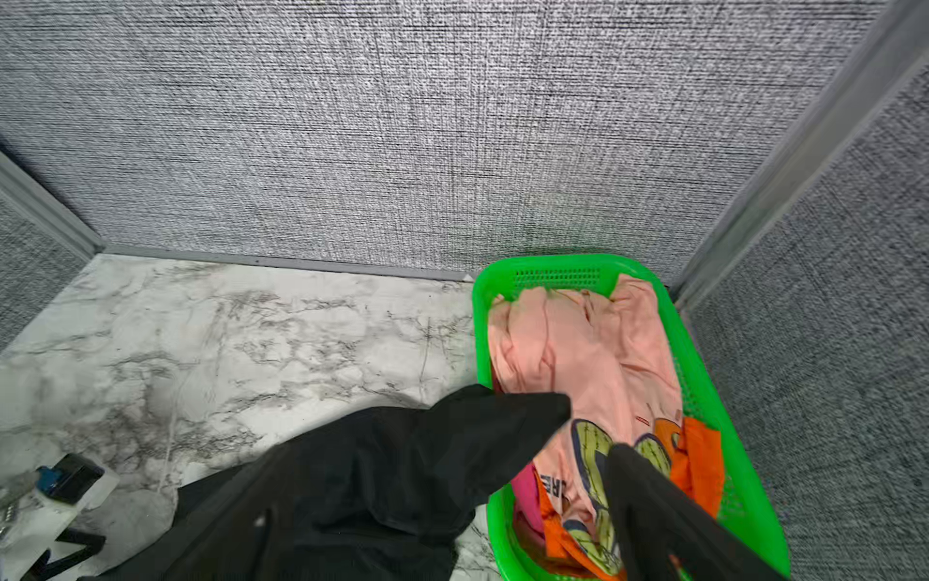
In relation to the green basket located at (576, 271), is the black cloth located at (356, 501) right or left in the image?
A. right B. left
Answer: B
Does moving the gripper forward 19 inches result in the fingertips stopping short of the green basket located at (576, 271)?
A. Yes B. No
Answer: B
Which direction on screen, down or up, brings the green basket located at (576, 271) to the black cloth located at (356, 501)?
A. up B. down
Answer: B
